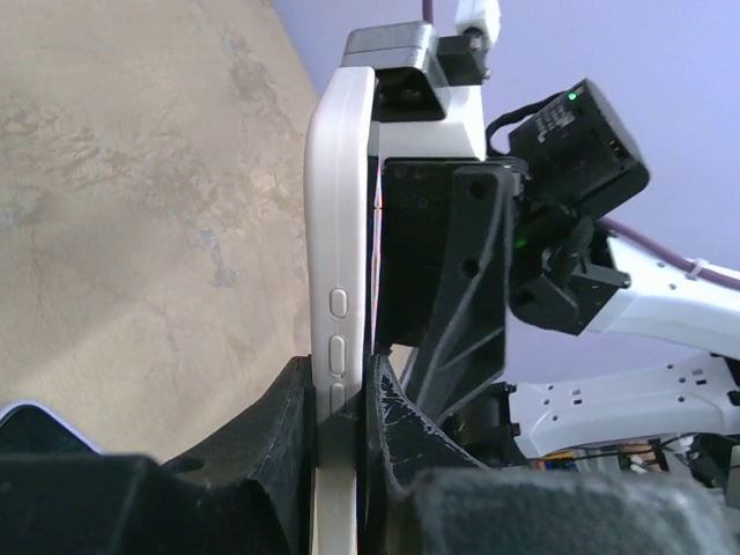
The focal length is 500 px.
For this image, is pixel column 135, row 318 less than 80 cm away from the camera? Yes.
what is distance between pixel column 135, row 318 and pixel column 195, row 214 Roughly 12 cm.
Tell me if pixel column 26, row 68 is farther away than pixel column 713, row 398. No.
